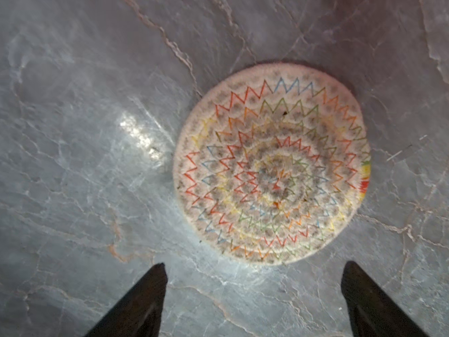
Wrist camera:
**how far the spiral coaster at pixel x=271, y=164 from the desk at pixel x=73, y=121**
3.8 inches

